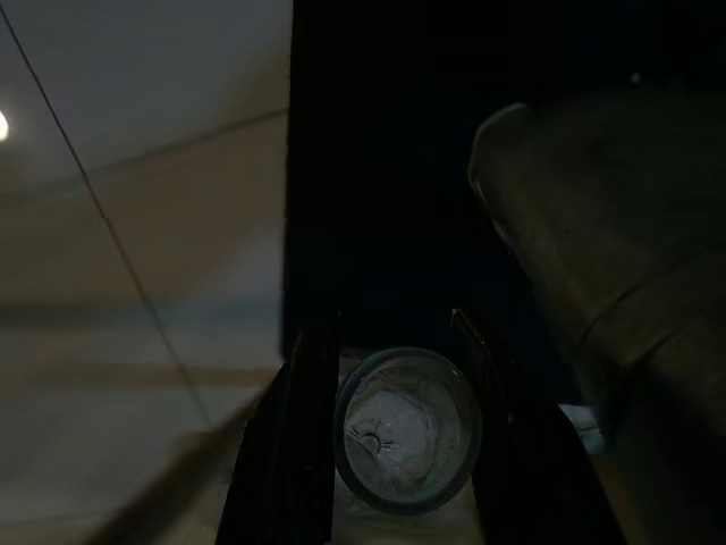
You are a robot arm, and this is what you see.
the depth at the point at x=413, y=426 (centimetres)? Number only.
9.0
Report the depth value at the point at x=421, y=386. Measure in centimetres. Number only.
9.1
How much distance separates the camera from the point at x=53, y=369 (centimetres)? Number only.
81.3
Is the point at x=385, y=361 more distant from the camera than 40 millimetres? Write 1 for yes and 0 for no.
1
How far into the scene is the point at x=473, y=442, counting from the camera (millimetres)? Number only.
85
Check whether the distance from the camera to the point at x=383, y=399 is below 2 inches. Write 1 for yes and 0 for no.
0
